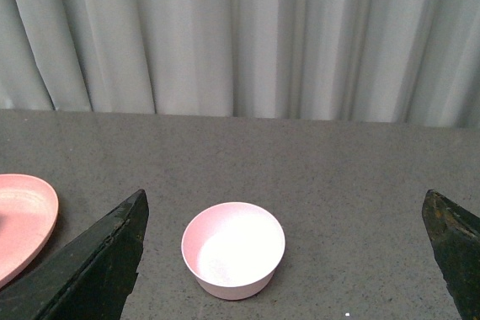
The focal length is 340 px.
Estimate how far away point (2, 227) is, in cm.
46.0
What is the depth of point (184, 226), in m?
0.477
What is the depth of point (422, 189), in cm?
54.0
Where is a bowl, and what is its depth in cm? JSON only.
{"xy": [232, 249], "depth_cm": 43.4}
